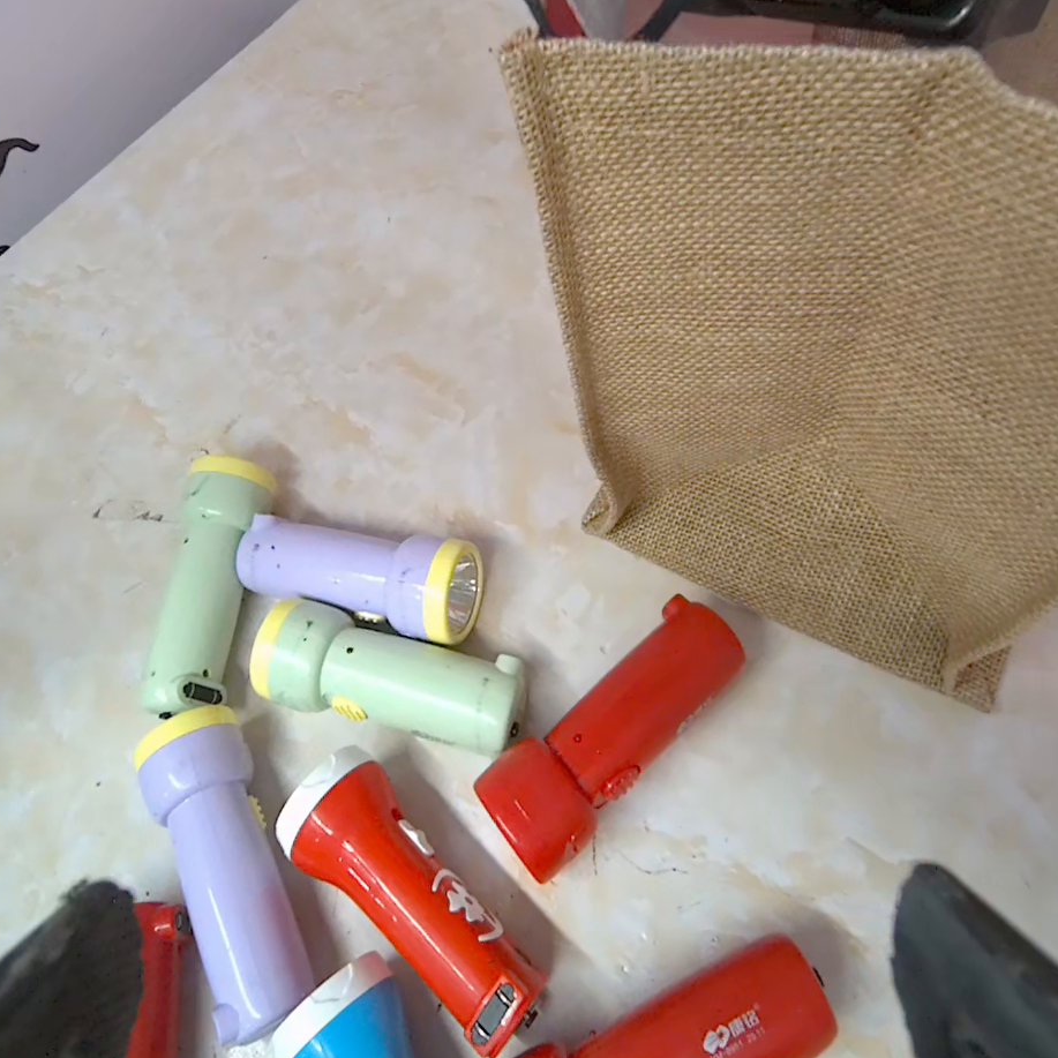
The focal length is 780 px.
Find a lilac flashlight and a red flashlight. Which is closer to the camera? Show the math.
Lilac flashlight: pixel (409, 580), depth ≈ 35.0 cm
Red flashlight: pixel (547, 787), depth ≈ 30.2 cm
Comparison: 30.2 < 35.0
Answer: red flashlight
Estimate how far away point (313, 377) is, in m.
0.48
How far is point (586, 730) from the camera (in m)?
0.31
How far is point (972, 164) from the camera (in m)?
0.17
